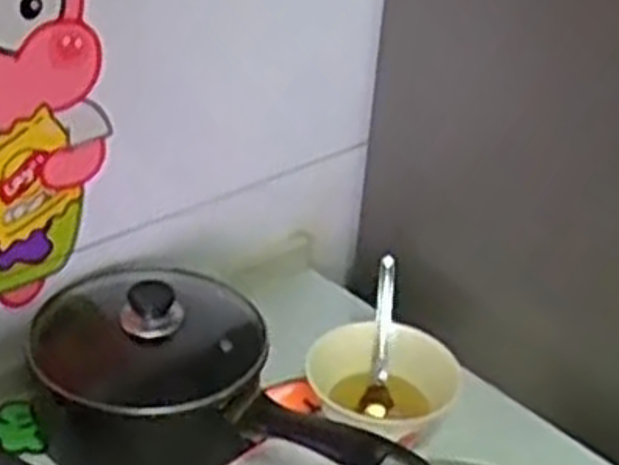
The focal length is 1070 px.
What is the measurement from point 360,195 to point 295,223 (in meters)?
0.073

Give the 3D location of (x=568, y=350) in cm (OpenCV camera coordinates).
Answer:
(26.4, 12.0, 108.1)

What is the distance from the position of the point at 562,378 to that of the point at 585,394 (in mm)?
30

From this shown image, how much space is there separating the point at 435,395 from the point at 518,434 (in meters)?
0.077

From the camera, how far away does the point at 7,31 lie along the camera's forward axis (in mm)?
767

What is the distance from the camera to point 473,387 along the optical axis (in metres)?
0.921

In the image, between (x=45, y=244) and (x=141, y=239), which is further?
(x=141, y=239)

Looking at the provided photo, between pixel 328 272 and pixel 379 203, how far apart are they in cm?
9.8

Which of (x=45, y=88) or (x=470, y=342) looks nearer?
(x=45, y=88)

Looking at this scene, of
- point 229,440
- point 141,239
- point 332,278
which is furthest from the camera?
point 332,278

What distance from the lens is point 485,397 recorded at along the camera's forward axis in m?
0.919

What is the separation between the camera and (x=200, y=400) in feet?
2.619

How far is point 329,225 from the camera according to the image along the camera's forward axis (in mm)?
1108

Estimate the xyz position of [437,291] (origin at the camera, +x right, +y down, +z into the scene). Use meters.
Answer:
(0.134, 0.061, 1.113)

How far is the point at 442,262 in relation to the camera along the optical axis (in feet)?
3.578

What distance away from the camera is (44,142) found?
2.738ft

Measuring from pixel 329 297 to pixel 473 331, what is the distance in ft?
0.571

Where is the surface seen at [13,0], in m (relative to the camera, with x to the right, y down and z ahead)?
(-0.208, -0.163, 0.758)

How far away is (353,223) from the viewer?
1.110m

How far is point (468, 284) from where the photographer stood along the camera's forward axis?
1.094 meters

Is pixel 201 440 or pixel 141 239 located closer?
pixel 201 440

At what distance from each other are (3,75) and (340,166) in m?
0.398

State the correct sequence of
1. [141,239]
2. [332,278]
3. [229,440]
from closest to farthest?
[229,440], [141,239], [332,278]
